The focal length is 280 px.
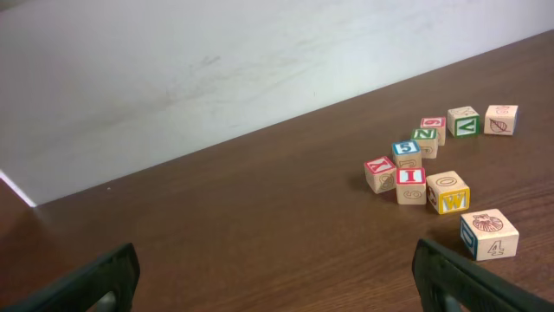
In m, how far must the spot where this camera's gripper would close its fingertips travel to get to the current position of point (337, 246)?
0.23

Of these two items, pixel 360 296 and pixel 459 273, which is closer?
pixel 459 273

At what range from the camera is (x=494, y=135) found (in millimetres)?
377

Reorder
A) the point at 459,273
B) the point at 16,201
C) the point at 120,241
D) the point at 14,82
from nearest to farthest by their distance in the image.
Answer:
the point at 459,273 → the point at 120,241 → the point at 14,82 → the point at 16,201

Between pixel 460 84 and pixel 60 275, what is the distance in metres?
0.75

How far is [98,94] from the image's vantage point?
560 mm

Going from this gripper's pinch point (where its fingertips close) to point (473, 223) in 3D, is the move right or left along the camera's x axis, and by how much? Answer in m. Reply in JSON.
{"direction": "right", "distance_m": 0.177}

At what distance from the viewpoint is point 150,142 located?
0.62 m

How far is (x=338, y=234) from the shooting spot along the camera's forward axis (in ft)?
1.04

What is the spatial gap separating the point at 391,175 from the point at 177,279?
28.5 centimetres

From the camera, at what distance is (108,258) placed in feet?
0.26

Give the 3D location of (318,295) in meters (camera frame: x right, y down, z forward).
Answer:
(0.039, 0.130, 0.263)

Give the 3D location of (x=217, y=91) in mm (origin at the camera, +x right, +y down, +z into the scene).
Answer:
(-125, -137, 589)

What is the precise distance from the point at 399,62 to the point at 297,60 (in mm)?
229

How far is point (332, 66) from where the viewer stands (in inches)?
23.54

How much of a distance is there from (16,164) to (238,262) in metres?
0.60

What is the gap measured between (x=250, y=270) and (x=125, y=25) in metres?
0.49

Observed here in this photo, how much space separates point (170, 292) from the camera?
318mm

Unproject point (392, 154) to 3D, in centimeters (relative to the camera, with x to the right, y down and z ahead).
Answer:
(15.4, -0.3, 37.6)

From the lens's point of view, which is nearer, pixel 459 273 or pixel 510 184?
pixel 459 273

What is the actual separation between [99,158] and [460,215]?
678 mm

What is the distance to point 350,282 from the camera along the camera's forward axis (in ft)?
0.86

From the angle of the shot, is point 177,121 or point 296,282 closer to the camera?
point 296,282

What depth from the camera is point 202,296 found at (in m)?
0.30

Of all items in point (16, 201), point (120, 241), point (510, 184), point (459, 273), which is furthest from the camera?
point (16, 201)

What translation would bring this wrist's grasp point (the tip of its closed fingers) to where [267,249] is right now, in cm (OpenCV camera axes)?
(-1.1, 7.5, 23.5)

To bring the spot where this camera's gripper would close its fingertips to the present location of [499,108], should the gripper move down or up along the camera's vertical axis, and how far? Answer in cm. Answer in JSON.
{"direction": "up", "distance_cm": 9.9}
